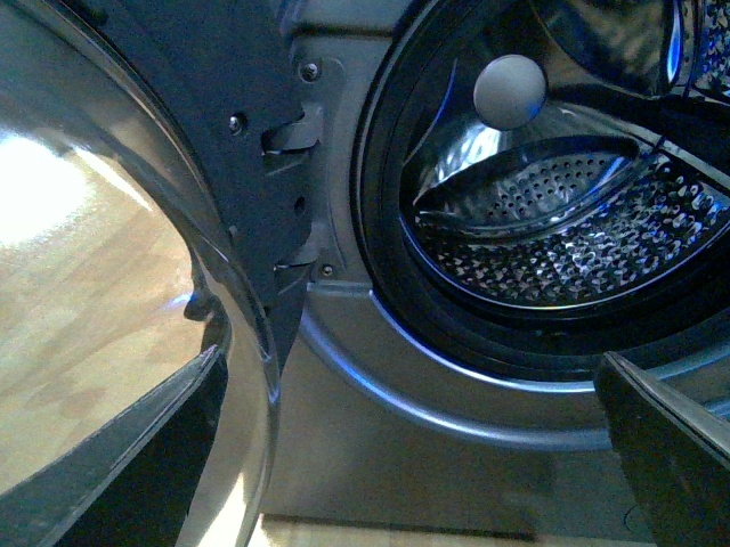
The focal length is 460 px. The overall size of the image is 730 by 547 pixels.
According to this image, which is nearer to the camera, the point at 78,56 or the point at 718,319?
the point at 78,56

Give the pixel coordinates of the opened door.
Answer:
[104, 286]

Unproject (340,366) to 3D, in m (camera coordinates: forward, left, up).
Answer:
(0.424, 0.023, -0.080)

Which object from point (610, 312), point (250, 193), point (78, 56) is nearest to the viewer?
point (78, 56)

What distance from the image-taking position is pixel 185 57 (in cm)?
18.7

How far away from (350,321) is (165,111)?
0.253 metres

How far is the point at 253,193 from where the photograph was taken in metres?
0.252

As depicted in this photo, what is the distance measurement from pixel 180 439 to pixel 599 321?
531 millimetres

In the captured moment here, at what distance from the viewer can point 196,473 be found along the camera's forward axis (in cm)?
8.8

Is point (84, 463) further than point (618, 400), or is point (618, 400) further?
point (618, 400)

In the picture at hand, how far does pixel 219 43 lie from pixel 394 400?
1.132ft

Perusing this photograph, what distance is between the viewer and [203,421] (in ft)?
0.287

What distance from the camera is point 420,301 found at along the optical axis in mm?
403

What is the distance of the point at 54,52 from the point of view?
0.438 ft

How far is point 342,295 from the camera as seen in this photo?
1.270ft

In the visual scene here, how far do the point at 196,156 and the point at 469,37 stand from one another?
0.180 metres

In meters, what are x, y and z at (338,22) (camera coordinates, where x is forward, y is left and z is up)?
(0.272, 0.016, 0.155)

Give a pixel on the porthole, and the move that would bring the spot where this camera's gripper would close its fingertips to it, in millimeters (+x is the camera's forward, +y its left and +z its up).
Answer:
(548, 205), offset (563, -258, 127)

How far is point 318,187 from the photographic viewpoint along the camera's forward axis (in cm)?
32.9
